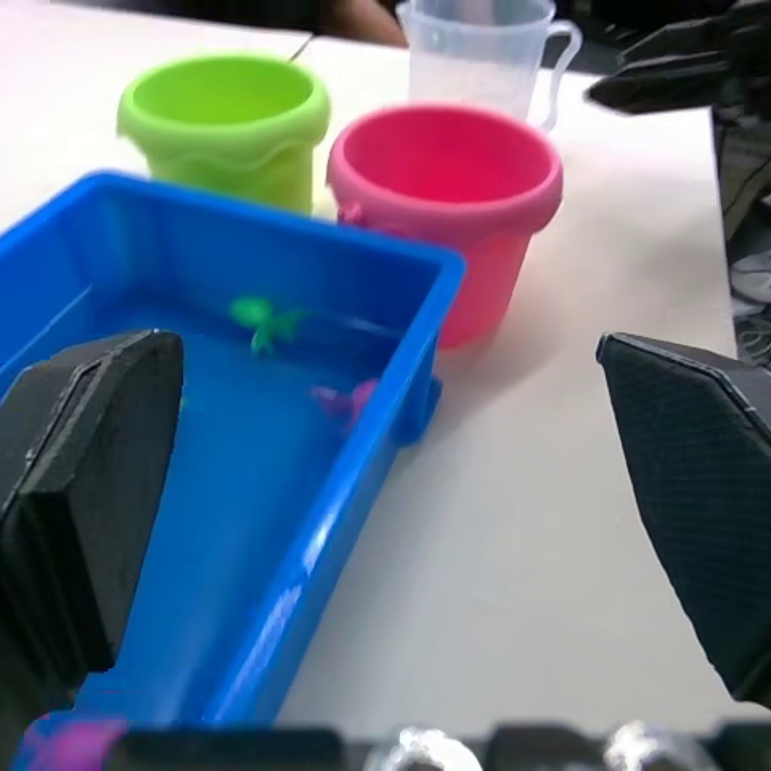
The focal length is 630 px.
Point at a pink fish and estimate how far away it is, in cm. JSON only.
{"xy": [338, 405], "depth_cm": 29.3}
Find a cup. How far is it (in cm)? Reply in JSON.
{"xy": [227, 140], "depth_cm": 30.9}
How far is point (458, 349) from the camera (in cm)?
33.7
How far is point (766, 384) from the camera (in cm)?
7.1
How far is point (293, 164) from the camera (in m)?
0.334
